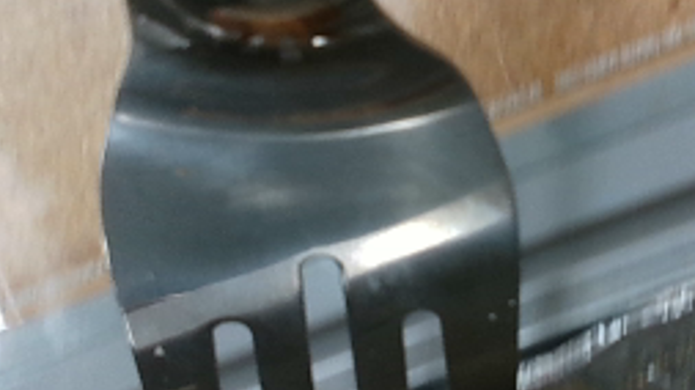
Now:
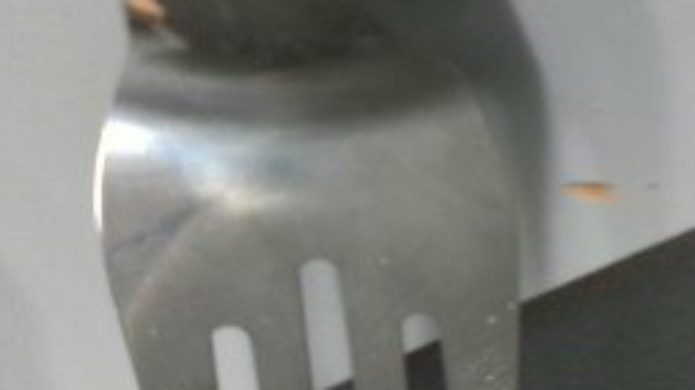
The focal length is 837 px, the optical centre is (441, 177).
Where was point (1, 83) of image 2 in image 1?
out of view
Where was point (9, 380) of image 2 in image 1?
out of view
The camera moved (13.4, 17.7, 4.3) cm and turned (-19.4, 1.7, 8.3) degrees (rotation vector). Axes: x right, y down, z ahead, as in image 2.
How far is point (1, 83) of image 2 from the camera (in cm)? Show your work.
Match in image 1: out of view, so can't triangulate
Estimated depth ≈ 9.1 cm
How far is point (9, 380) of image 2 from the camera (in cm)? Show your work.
Match in image 1: out of view, so can't triangulate
Estimated depth ≈ 12.3 cm
